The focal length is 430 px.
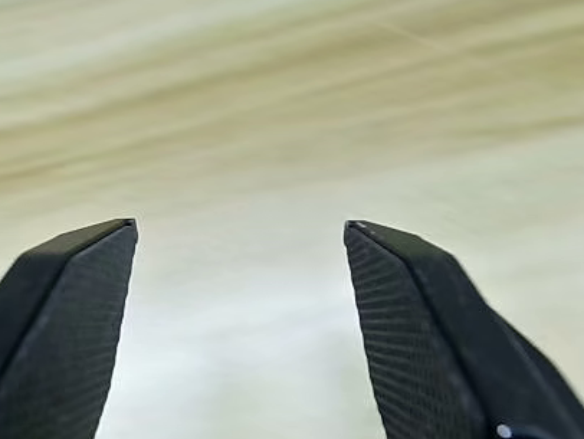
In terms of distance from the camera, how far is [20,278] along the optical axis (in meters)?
0.063

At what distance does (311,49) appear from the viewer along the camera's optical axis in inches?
7.07

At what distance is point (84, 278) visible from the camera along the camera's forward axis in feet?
0.230

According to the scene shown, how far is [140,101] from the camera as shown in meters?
0.175

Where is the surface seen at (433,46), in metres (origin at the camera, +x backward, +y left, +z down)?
(-0.174, -0.055, -0.067)

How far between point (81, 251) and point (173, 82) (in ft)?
0.413

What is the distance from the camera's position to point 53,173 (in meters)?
0.162

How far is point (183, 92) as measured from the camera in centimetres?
17.5

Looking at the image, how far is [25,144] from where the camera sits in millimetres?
170

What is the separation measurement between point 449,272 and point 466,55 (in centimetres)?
12.9

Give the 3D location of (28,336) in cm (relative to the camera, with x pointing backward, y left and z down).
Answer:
(-5.5, 3.5, 1.5)

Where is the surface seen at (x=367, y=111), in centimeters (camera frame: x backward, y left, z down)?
(-16.4, -2.8, -4.0)

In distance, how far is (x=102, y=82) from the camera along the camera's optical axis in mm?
182

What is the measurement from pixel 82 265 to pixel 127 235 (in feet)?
0.078

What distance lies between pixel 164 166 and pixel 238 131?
0.101ft

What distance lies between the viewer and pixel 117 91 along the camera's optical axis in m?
0.179

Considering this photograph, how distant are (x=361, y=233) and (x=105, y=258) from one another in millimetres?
52

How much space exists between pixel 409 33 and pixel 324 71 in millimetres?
38

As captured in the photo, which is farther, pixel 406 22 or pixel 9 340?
pixel 406 22

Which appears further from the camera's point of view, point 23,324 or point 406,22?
point 406,22

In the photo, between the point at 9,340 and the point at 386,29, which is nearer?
the point at 9,340
